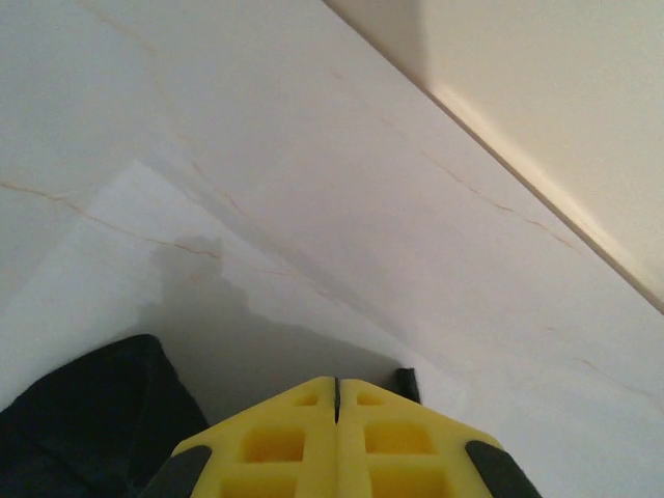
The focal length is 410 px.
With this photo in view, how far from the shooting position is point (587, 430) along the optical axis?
283 mm

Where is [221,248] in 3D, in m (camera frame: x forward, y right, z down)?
(0.207, -0.056, 0.000)

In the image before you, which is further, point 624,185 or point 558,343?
point 558,343

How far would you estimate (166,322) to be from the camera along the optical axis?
0.198m

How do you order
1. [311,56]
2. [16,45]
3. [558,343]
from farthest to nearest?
[558,343] > [311,56] > [16,45]

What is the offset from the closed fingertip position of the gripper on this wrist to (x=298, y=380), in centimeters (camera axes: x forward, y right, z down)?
(12.5, -2.0, 3.6)

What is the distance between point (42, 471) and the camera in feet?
0.579

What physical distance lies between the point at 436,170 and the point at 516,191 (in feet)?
0.201

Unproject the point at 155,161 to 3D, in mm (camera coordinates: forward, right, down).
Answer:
(198, -87, -43)

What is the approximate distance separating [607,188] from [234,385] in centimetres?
23.7

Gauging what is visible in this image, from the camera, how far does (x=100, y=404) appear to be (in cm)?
18.3

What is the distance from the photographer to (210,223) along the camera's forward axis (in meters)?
0.206

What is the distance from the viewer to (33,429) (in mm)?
175

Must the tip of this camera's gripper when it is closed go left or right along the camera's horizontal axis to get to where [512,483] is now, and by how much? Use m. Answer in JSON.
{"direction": "right", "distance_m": 0.022}

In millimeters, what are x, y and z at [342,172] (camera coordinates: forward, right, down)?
(229, 6, -42)

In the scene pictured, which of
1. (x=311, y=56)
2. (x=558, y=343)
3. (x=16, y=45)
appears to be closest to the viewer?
(x=16, y=45)

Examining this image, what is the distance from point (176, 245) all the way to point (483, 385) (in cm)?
20.1

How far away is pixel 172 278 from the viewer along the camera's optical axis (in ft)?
0.655

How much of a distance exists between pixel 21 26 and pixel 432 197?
0.221 meters

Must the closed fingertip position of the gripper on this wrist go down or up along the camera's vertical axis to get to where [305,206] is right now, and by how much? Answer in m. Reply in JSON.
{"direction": "up", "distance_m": 0.057}

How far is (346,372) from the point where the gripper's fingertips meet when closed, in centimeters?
13.8

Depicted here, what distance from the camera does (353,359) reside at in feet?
0.750

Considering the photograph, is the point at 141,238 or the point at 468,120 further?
the point at 468,120

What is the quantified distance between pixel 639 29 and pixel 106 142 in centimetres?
23.0

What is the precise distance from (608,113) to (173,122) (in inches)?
8.32

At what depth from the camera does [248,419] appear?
72mm

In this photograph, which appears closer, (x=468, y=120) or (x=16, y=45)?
(x=16, y=45)
